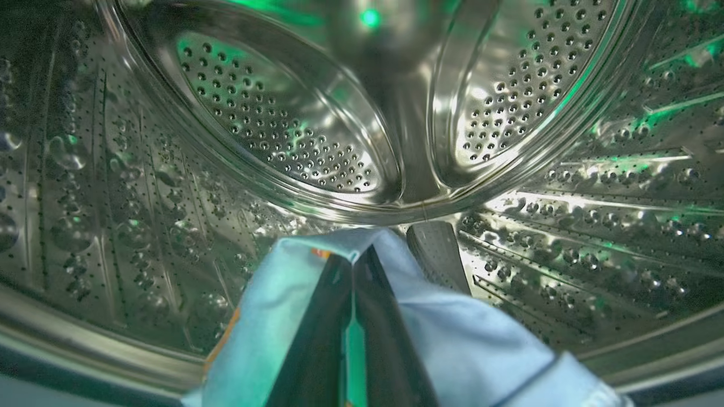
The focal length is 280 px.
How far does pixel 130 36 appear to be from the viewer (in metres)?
0.22

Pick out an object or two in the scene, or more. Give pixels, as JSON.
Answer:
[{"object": "light blue garment", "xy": [452, 333]}]
